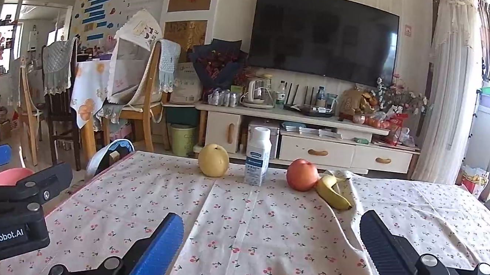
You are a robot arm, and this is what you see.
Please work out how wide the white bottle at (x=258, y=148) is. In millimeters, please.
Something like 54 millimeters.
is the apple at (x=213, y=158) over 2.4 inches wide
Yes.
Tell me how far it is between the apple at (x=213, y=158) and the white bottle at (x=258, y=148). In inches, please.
They're about 4.5 inches apart.
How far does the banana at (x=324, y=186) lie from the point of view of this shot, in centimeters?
Maybe 52.2 centimeters.
